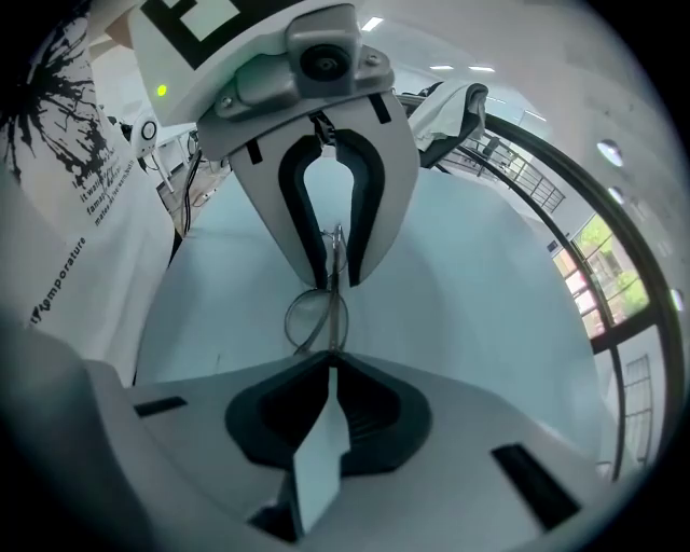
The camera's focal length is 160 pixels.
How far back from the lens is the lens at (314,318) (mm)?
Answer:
146 mm
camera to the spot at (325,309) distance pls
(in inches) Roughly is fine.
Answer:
6 in
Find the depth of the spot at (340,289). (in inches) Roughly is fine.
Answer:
6 in
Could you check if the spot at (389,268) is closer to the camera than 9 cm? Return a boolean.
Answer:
false
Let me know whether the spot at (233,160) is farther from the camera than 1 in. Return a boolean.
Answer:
true
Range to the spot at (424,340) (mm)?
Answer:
137 mm
